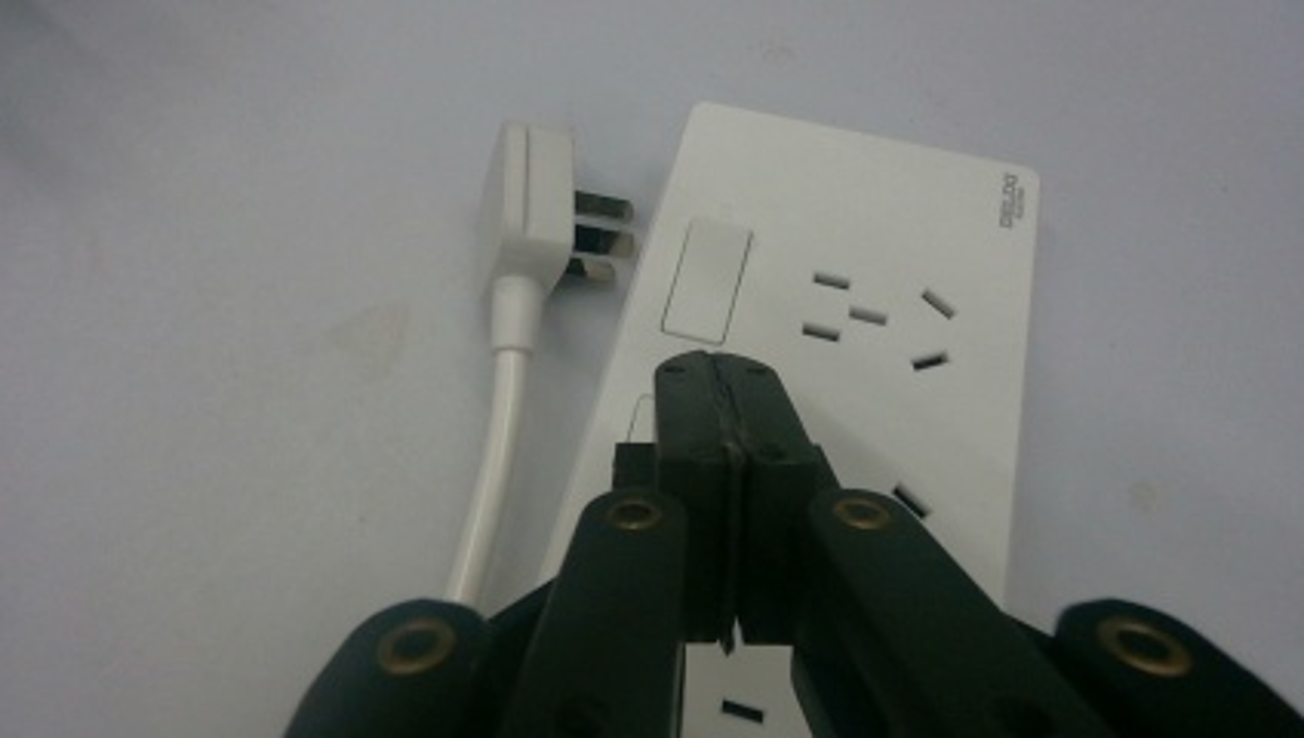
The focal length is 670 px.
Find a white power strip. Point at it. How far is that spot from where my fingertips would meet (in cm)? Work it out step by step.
Where the fingertips would meet: pixel (703, 419), depth ≈ 11.2 cm
White power strip: pixel (834, 265), depth ≈ 14.7 cm
Ahead = object depth - fingertip depth = 14.7 - 11.2 = 3.5 cm
Right of the fingertips ≈ 3.2 cm
Down from the fingertips ≈ -3.1 cm
Distance = √(ahead² + right² + down²) = √(3.5² + 3.2² + (-3.1)²) = 5.7 cm
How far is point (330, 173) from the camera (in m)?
0.190
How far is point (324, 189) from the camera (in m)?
0.188
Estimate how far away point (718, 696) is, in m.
0.119
